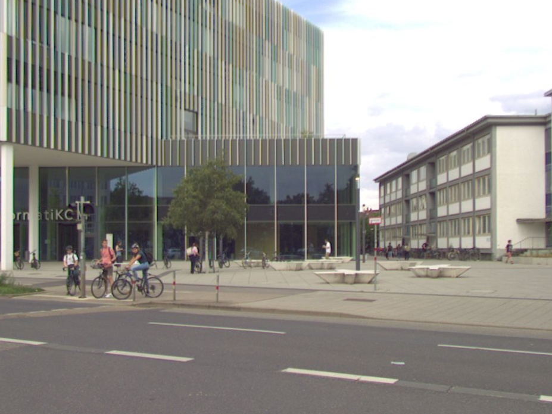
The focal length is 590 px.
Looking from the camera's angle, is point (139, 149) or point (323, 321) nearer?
point (323, 321)

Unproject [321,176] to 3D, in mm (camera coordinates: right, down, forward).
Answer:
(3735, -2443, 50026)

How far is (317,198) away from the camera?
49.7 meters

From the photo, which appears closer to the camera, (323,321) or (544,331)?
(544,331)

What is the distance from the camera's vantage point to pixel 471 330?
1163 cm

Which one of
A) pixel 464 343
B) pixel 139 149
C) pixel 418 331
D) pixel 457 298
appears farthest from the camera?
pixel 139 149

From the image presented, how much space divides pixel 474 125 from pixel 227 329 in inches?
1748

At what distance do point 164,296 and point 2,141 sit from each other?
24287mm

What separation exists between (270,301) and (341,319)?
3800 millimetres

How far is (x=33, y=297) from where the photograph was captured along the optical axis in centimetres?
1982

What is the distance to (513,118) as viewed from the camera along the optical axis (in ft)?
160

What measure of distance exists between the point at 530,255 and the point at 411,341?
37.6 metres

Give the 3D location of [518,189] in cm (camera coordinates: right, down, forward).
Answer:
(1922, -128, 4899)

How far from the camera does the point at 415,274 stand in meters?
24.9

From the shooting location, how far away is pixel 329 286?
2109 centimetres

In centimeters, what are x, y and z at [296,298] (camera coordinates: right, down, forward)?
(58, 262, 1746)

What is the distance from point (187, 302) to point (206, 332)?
19.7ft

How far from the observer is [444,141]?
194 feet

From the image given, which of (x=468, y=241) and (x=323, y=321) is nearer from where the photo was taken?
(x=323, y=321)

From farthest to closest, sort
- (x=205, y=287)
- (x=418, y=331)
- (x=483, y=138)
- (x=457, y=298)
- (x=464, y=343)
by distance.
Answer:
(x=483, y=138)
(x=205, y=287)
(x=457, y=298)
(x=418, y=331)
(x=464, y=343)

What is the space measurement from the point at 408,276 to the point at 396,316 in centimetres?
1174

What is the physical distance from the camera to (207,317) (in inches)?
542

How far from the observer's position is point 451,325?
12.3 metres
